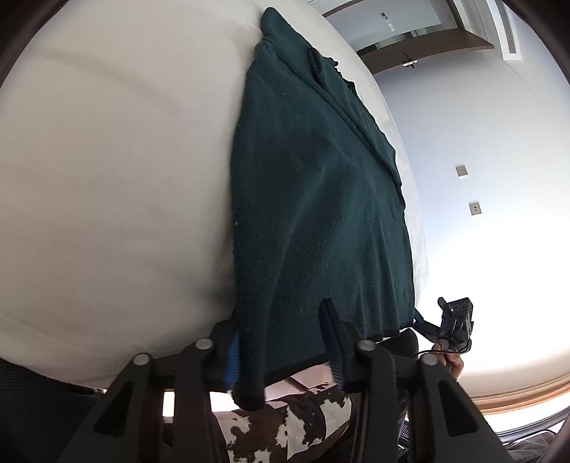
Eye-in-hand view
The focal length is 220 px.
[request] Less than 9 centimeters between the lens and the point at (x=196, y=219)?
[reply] no
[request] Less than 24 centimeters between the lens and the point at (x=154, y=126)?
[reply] yes
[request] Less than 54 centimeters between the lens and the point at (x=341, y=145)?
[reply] yes
